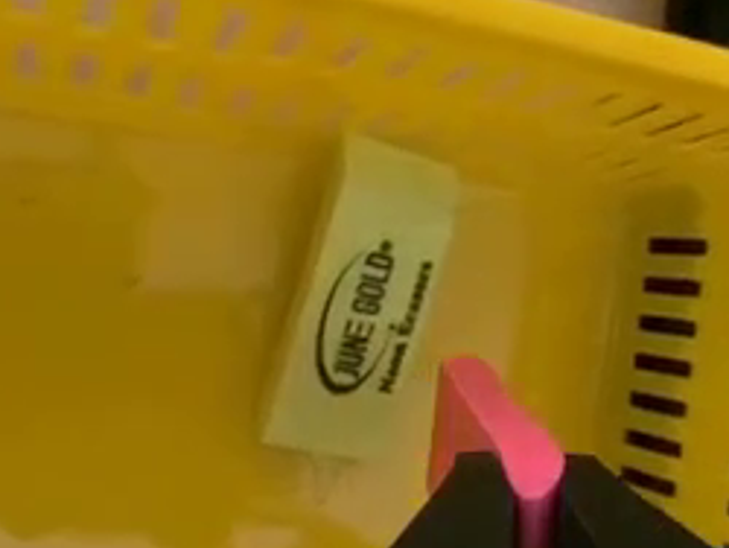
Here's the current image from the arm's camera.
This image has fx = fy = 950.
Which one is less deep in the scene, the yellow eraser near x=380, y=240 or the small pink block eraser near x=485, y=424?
small pink block eraser
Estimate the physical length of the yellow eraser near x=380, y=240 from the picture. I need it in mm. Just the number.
49
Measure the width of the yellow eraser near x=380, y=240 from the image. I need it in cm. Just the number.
2.0
